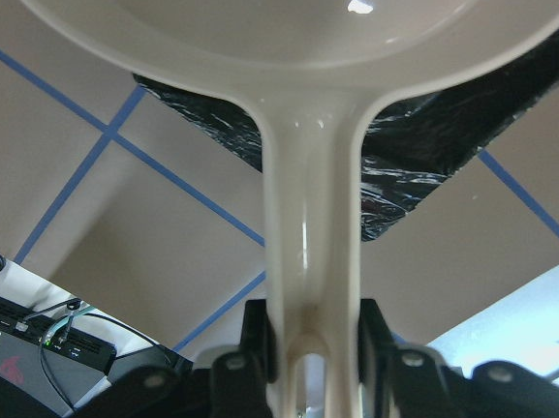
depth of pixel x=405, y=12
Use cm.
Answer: It's 18.8 centimetres away.
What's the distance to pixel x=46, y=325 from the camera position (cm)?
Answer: The depth is 69.1 centimetres.
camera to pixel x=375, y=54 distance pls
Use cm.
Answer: 19.0 centimetres or so.
